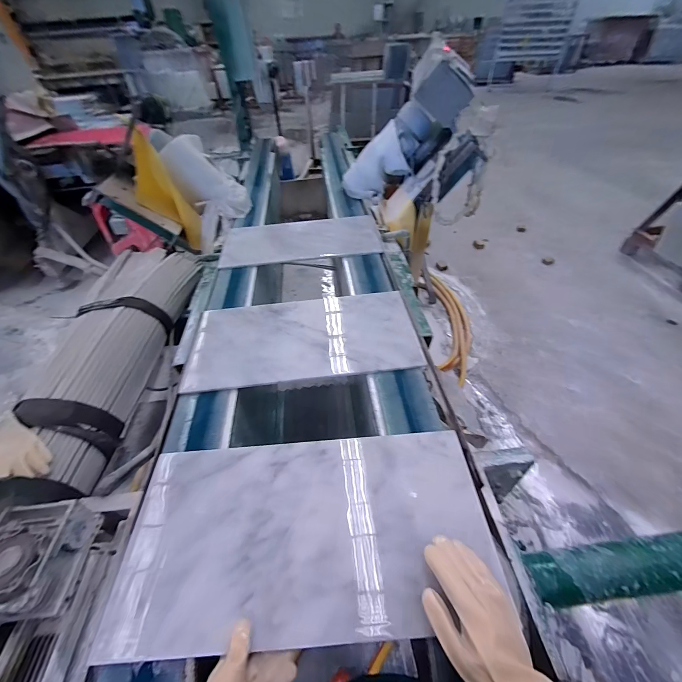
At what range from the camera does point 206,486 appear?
0.586m

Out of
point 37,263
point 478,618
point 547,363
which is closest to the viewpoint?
point 478,618

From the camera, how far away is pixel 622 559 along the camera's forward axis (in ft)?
1.875

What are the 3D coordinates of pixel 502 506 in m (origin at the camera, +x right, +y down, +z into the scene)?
(0.628, 0.644, 1.236)

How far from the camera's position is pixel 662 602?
1043mm

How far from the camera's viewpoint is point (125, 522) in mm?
597

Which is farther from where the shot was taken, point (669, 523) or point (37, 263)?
point (37, 263)

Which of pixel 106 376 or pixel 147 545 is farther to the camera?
pixel 106 376

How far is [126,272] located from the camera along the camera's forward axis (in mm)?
1145

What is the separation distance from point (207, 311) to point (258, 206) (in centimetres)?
76.5

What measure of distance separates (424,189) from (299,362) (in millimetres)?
927

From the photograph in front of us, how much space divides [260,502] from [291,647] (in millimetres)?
203

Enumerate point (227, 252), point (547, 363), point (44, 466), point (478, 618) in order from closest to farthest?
1. point (478, 618)
2. point (44, 466)
3. point (227, 252)
4. point (547, 363)

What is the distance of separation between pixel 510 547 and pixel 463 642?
216 mm

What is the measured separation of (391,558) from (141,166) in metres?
1.495

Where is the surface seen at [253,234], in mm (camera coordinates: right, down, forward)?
(-350, -426, 1274)

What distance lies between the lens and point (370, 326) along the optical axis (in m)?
0.886

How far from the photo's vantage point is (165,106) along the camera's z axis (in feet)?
5.645

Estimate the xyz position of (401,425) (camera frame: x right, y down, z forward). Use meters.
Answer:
(0.129, 0.180, 0.680)

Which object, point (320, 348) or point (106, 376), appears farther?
point (106, 376)

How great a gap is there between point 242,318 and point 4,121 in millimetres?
2002

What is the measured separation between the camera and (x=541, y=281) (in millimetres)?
2297

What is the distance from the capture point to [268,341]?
34.25 inches
